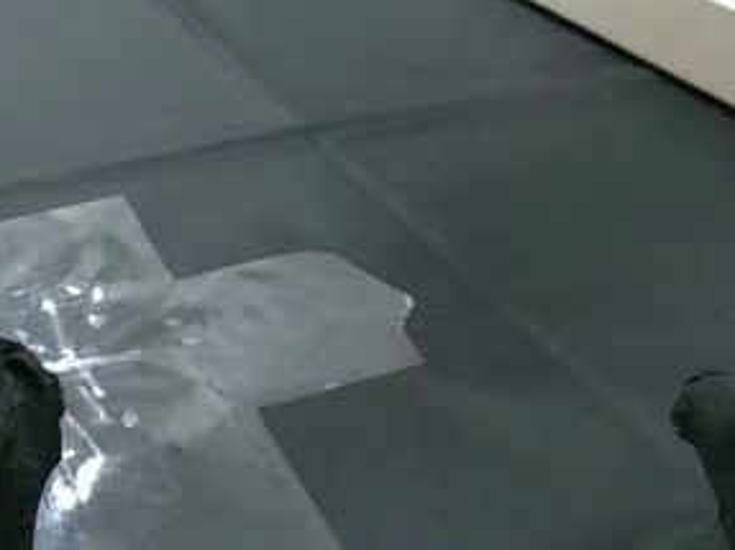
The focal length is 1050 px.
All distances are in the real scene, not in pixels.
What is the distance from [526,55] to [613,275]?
0.168m

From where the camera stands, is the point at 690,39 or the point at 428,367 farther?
the point at 690,39

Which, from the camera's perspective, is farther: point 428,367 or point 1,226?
point 1,226

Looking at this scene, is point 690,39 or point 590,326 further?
point 690,39

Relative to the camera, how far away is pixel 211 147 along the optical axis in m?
0.355

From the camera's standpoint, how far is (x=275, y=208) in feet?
1.062

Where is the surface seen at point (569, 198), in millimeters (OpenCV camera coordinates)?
(65, -25, 342)

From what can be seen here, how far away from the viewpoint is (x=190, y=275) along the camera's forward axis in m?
0.291

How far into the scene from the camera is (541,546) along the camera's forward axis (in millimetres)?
216

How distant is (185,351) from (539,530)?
0.318 ft

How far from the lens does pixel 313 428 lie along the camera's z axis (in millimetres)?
241

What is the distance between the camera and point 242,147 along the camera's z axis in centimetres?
35.7

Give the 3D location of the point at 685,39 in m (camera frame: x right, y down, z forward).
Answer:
(0.127, -0.094, 0.422)

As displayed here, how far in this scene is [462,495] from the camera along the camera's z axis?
0.227 meters

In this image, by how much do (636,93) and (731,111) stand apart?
0.036 metres

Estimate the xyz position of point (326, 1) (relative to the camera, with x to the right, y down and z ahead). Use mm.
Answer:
(-19, -127, 483)

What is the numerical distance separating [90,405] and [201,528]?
47mm

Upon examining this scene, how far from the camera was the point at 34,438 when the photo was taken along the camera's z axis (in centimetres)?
9.6

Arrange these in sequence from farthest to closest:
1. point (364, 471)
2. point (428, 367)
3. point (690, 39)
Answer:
point (690, 39) > point (428, 367) > point (364, 471)

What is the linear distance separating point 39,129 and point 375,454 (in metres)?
0.191

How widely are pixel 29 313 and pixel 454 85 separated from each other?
0.206 meters

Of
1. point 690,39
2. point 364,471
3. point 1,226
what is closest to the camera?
point 364,471

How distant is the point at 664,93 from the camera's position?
1.387 ft
